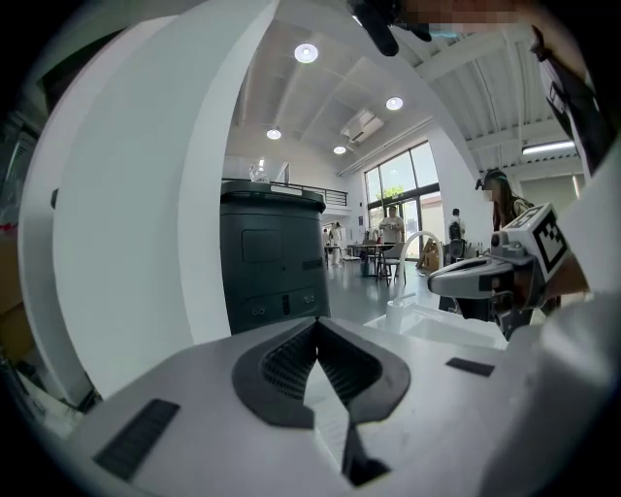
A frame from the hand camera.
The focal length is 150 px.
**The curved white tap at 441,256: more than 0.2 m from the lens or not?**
Yes

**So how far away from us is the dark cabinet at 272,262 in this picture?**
0.54 m

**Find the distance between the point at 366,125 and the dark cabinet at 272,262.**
5.58 m

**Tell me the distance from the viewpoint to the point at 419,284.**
2.35 m

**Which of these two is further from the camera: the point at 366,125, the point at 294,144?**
The point at 294,144

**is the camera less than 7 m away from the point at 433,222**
Yes

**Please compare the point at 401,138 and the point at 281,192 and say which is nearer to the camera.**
The point at 281,192

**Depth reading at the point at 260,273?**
0.52 m

